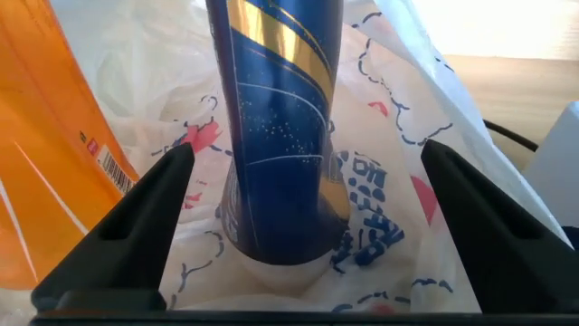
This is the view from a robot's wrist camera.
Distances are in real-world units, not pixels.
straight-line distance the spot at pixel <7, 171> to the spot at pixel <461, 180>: 14.5 cm
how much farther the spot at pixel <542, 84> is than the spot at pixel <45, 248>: 22.0 cm
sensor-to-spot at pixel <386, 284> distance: 13.2 cm
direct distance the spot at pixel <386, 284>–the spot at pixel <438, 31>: 39.1 cm
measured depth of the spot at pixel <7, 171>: 9.2 cm
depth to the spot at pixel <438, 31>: 40.0 cm
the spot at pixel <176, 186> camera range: 10.1 cm
